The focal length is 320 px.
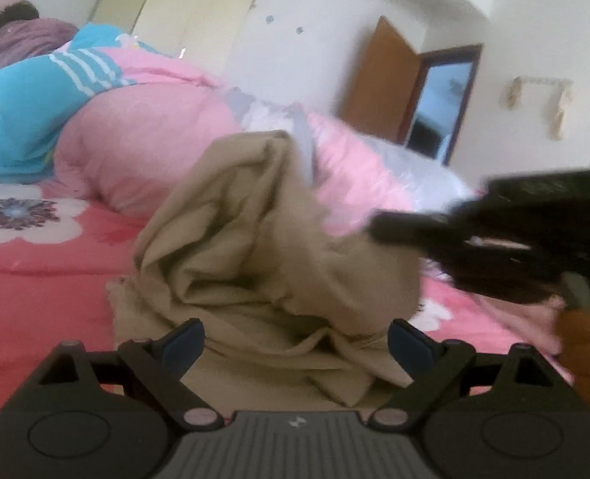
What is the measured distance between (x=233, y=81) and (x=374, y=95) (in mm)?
1139

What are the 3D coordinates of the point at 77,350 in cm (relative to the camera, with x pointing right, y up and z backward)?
(-6.7, -3.4, -7.9)

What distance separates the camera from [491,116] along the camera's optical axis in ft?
5.90

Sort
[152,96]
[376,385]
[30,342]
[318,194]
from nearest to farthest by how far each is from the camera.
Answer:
[30,342]
[376,385]
[152,96]
[318,194]

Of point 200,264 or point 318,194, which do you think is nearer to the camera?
point 200,264

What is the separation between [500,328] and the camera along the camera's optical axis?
545mm

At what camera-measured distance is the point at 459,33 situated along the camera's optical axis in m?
2.14

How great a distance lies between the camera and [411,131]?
2.79 meters

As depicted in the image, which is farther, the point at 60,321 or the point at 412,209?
the point at 412,209

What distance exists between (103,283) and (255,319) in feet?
0.53

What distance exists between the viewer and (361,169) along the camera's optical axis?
1.931 ft

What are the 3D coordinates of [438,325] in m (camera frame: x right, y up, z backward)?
(0.226, -0.134, -0.463)

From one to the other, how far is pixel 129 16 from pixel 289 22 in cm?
128.8

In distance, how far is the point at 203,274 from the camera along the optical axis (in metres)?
0.23

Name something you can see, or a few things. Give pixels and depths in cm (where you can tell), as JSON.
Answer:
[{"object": "crumpled tan garment", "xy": [268, 255]}, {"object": "red floral bedspread", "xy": [26, 280], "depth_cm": 21.8}, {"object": "rolled pink quilt", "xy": [155, 142], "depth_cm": 42.3}, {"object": "blue quilt", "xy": [21, 125]}, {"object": "wooden door", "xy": [384, 82], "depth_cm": 242.0}]

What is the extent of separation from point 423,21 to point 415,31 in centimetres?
17.2

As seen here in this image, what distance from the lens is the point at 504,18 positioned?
165.5 cm

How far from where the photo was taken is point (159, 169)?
43.0 centimetres
